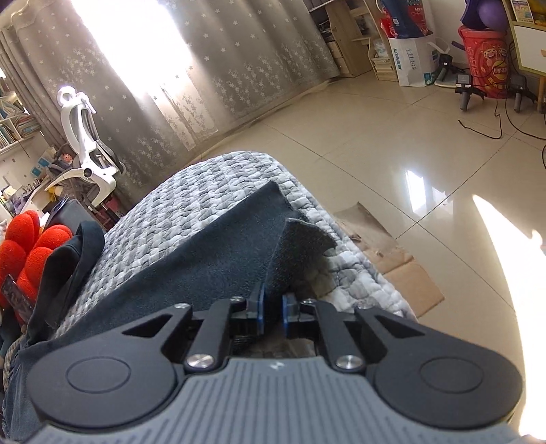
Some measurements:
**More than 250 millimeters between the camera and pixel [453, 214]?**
Yes

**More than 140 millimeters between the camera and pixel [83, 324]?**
Yes

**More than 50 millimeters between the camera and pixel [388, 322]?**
Yes

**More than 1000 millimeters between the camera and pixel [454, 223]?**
No

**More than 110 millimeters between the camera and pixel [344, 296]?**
Yes

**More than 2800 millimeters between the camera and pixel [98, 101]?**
No

